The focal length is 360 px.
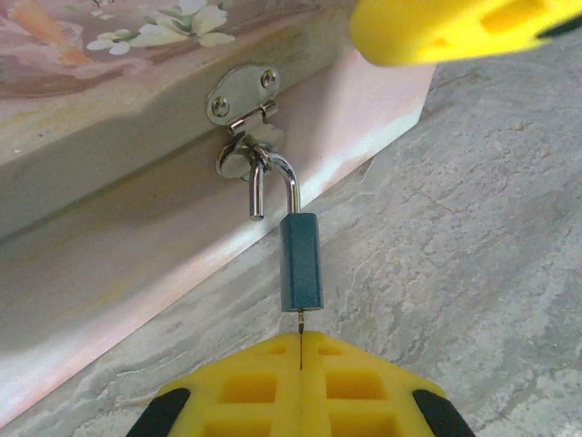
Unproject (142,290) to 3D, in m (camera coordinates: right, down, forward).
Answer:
(-0.049, 0.024, 0.118)

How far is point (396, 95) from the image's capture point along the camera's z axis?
15.4cm

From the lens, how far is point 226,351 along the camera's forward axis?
0.128 metres

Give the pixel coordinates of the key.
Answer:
(301, 318)

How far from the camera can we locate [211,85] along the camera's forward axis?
7.9cm

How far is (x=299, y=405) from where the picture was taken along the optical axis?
0.059 m

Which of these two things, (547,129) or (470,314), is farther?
(547,129)

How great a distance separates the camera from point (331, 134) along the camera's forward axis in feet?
0.449

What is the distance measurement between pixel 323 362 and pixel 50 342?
0.082 meters

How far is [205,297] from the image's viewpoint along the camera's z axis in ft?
0.458

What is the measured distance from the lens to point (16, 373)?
0.103 m

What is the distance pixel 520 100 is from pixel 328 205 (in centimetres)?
14.0

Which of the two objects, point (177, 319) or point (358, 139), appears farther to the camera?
point (358, 139)

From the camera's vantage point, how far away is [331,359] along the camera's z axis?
0.075 m

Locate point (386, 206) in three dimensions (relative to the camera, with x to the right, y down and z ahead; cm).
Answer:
(4.5, -0.6, 16.3)

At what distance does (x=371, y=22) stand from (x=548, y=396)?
128mm

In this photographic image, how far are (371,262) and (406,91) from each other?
7.9cm

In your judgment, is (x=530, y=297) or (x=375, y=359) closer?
(x=375, y=359)
